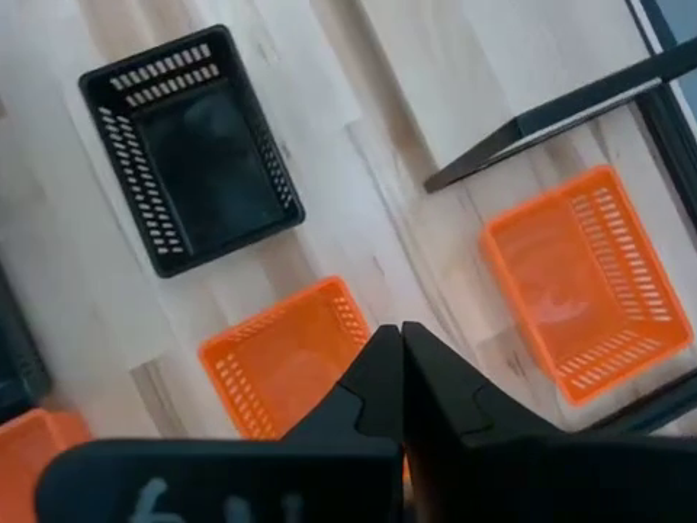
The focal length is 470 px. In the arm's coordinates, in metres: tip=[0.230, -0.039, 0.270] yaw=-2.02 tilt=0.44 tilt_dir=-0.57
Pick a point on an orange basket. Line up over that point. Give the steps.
Orange basket: at (591, 284)
Spot straight below the gripper: (346, 316)
Error right in the picture ~ 0.212 m
Error up in the picture ~ 0.027 m
Picture right, in the arm's axes = (cos(yaw), sin(yaw)) = (cos(-2.02), sin(-2.02)) = (-0.434, -0.901)
Picture up, in the arm's axes = (-sin(yaw), cos(yaw)) = (0.901, -0.434)
Move = error right * picture right + error up * picture up = 0.212 * (-0.434, -0.901) + 0.027 * (0.901, -0.434) = (-0.068, -0.203) m
Target = tip + move = (0.230, -0.039) + (-0.068, -0.203) = (0.162, -0.242) m
Distance to move = sqrt((-0.068)**2 + (-0.203)**2) = 0.214 m
Lined up to begin with (within 0.02 m)? 0.214 >= 0.02, so no
